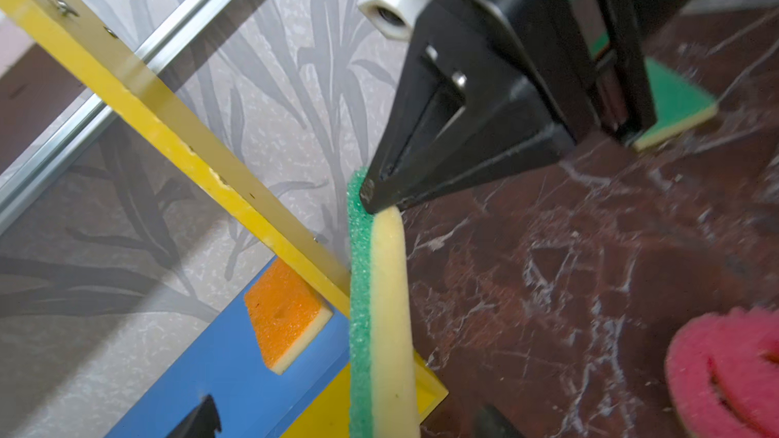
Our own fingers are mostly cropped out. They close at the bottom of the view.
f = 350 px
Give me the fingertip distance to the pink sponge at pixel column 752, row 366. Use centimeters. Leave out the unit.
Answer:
28.2
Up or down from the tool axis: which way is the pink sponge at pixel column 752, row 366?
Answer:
down
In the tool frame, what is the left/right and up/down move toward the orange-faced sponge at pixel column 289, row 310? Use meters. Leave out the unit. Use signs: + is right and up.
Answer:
-0.047, -0.121
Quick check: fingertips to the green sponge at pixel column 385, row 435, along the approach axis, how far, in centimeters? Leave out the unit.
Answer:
0.7
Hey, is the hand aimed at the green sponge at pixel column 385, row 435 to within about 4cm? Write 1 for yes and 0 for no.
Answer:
1
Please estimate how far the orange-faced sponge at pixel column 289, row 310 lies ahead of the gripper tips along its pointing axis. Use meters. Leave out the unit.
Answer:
0.194
